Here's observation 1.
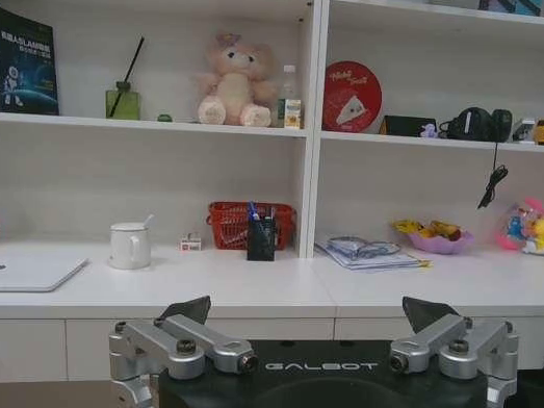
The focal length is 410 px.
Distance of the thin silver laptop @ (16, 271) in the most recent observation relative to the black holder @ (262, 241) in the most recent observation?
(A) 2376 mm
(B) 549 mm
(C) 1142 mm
B
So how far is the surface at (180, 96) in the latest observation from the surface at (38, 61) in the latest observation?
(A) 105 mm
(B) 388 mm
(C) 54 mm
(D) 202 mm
B
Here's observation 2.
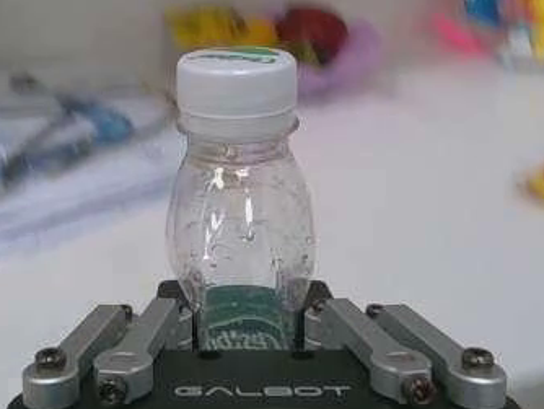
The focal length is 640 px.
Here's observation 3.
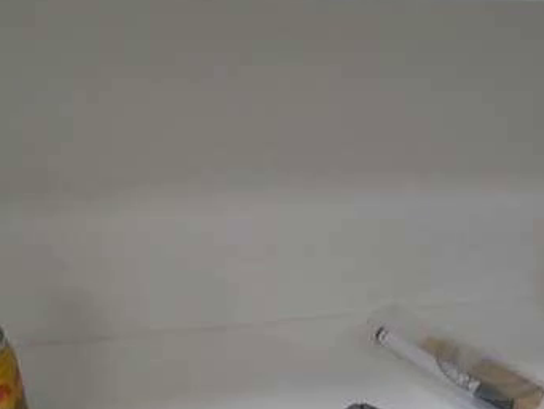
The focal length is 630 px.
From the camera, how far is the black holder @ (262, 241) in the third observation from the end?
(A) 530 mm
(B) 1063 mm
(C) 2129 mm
B
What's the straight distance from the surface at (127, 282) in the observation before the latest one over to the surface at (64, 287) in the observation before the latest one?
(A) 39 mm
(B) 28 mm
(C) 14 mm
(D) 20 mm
A
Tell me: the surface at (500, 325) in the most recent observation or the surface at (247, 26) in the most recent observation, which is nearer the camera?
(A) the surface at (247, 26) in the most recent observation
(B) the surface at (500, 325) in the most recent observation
A
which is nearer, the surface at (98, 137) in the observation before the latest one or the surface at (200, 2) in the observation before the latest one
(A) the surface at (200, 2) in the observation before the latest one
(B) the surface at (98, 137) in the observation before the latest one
B
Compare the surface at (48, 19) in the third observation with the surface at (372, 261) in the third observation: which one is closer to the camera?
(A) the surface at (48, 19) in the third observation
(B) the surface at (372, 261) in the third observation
A
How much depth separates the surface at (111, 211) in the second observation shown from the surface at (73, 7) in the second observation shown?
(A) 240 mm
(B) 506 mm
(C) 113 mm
A
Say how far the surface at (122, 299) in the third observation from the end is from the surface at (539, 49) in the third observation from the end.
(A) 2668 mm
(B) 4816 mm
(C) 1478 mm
C
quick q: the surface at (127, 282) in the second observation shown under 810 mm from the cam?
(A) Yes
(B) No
A
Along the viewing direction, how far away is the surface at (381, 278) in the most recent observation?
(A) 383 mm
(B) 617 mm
B
